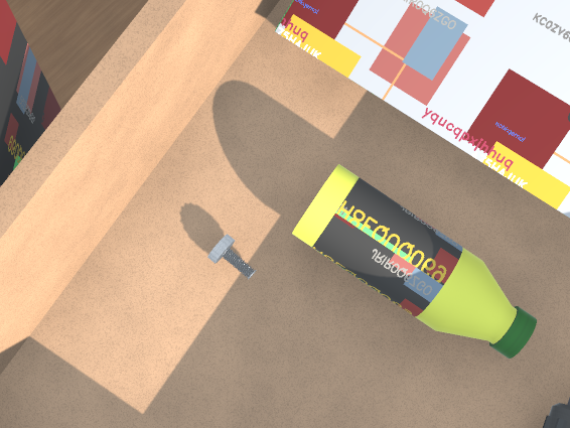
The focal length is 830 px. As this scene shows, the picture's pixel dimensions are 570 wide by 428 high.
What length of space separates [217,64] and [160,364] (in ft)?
0.618

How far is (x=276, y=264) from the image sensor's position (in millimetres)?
532

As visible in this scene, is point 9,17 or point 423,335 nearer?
point 9,17

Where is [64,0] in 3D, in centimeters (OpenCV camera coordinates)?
(-14.7, -14.2, 55.9)

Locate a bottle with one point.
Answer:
(411, 263)

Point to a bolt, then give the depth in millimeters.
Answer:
[230,256], 518 millimeters

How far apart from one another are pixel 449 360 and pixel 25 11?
1.178ft

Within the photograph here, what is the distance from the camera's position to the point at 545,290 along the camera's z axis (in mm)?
545

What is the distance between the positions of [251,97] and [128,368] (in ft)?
0.630

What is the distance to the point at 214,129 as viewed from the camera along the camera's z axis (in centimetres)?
54.7

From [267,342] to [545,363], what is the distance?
0.591ft

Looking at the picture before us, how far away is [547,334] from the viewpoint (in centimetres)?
53.9

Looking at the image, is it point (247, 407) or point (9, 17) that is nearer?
point (9, 17)

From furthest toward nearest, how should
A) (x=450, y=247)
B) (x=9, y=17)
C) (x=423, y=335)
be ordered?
(x=423, y=335) → (x=450, y=247) → (x=9, y=17)

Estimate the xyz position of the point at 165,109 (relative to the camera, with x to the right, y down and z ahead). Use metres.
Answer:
(-0.067, -0.059, 0.472)

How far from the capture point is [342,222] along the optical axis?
490 millimetres

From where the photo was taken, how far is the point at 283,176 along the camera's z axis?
21.44 inches

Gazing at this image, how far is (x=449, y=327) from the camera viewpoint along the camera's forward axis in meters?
0.497

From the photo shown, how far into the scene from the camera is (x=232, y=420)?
0.509 metres
